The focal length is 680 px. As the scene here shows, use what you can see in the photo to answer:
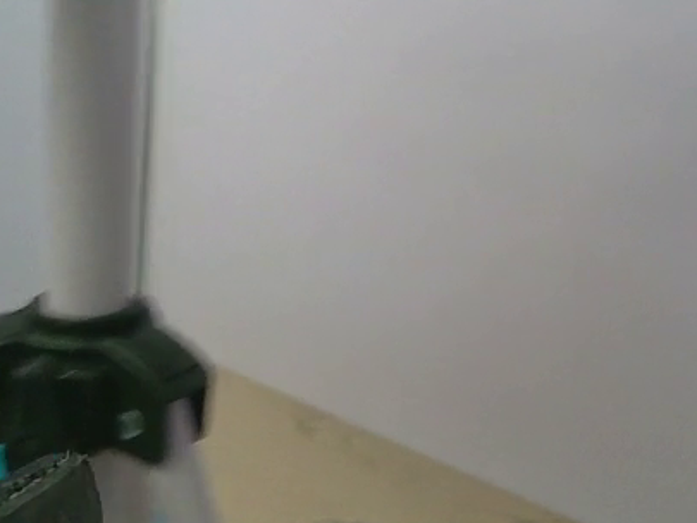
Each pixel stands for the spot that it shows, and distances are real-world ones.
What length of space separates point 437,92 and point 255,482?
423mm

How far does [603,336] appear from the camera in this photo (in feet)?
1.98

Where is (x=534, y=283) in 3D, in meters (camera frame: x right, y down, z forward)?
(0.179, 0.021, 0.637)

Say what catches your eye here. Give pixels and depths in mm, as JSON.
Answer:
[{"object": "pole", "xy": [97, 147], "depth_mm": 151}]

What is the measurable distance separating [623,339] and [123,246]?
0.53 meters

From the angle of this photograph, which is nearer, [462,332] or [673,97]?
[673,97]

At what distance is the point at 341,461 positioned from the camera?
0.71 metres

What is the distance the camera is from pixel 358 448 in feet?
2.43

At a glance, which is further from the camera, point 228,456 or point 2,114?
point 2,114

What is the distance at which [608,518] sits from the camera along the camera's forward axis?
620 mm

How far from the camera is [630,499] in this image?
23.83 inches

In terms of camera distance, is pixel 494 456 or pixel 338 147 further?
pixel 338 147

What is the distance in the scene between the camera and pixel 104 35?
14.6 cm

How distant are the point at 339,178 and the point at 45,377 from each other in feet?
2.06

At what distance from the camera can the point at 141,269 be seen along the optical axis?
99.1 centimetres

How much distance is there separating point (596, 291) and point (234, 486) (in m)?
0.38

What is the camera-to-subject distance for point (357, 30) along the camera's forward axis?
72.3 cm

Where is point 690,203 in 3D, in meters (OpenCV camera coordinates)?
(0.288, -0.048, 0.544)
